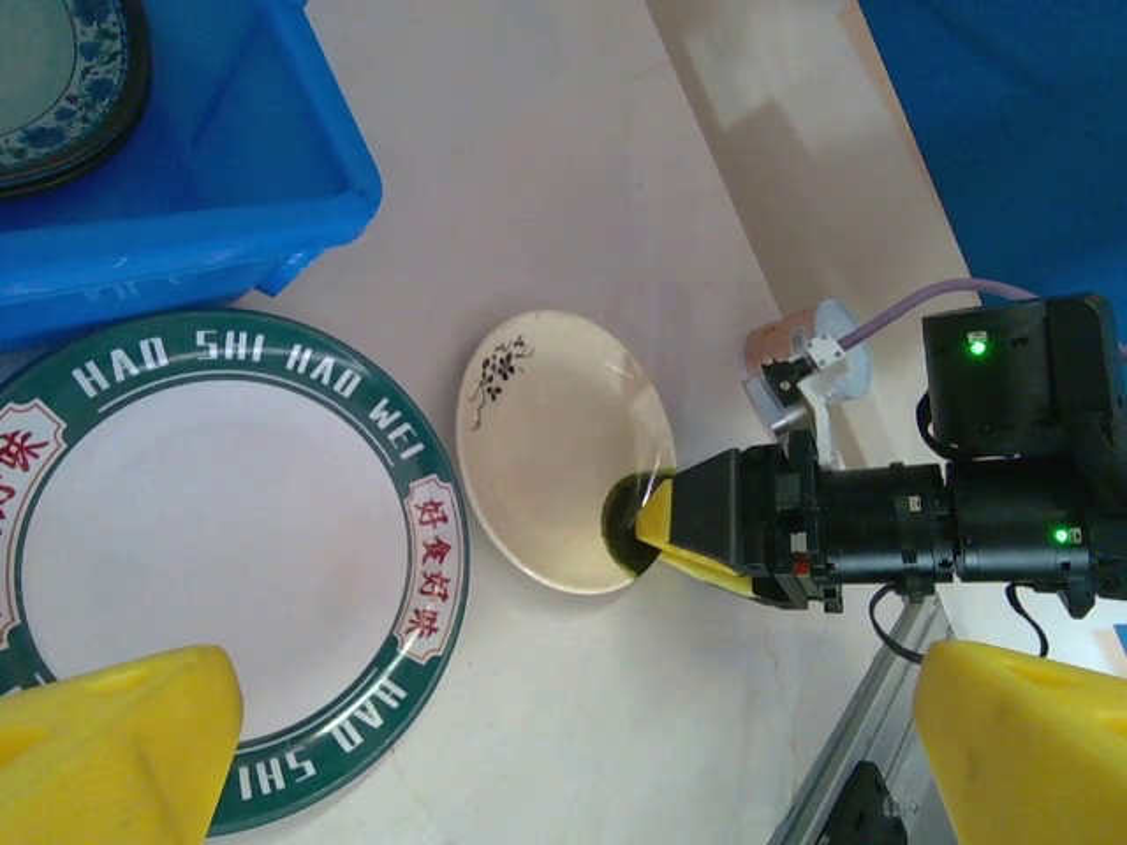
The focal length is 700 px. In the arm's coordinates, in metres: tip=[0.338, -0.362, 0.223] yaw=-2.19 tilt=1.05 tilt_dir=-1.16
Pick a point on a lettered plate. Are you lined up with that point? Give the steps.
Lettered plate: at (220, 479)
Going straight down, the gripper lands at: (185, 693)
Error right in the picture ≈ -0.003 m
Error up in the picture ≈ 0.074 m
Picture right, in the arm's axes = (cos(yaw), sin(yaw)) = (cos(-2.19), sin(-2.19)) = (-0.580, -0.814)
Picture up, in the arm's axes = (-sin(yaw), cos(yaw)) = (0.814, -0.580)
Move = error right × picture right + error up × picture up = -0.003 × (-0.580, -0.814) + 0.074 × (0.814, -0.580) = (0.062, -0.040) m
New position = tip + move = (0.338, -0.362) + (0.062, -0.040) = (0.400, -0.402) m
Distance to move = √(0.062² + (-0.040)²) = 0.074 m
Lined up (within 0.02 m)? 0.074 ≥ 0.02, so no
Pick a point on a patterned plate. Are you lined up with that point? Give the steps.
Patterned plate: at (76, 71)
Going straight down, the gripper lands at: (185, 693)
Error right in the picture ≈ -0.080 m
Error up in the picture ≈ 0.204 m
Picture right, in the arm's axes = (cos(yaw), sin(yaw)) = (cos(-2.19), sin(-2.19)) = (-0.580, -0.814)
Picture up, in the arm's axes = (-sin(yaw), cos(yaw)) = (0.814, -0.580)
Move = error right × picture right + error up × picture up = -0.080 × (-0.580, -0.814) + 0.204 × (0.814, -0.580) = (0.212, -0.053) m
New position = tip + move = (0.338, -0.362) + (0.212, -0.053) = (0.550, -0.415) m
Distance to move = √(0.212² + (-0.053)²) = 0.219 m
Lined up (within 0.02 m)? 0.219 ≥ 0.02, so no
